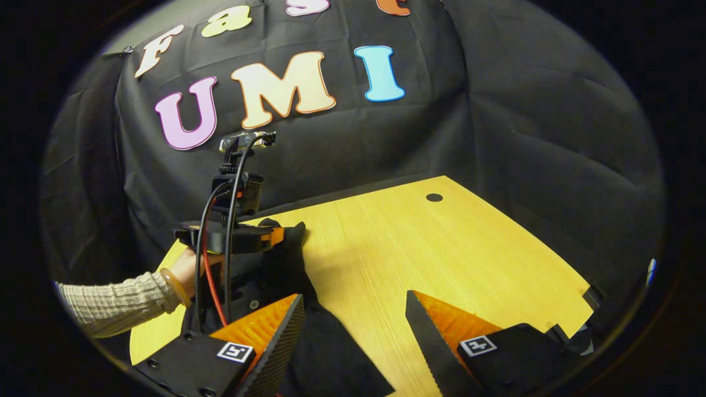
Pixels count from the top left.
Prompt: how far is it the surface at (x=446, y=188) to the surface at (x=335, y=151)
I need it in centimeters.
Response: Estimated: 43.8 cm.

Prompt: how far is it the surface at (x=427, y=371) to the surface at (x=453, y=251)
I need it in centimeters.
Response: Estimated: 28.9 cm.

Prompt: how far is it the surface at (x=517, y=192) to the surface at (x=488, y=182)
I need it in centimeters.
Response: Estimated: 18.2 cm.

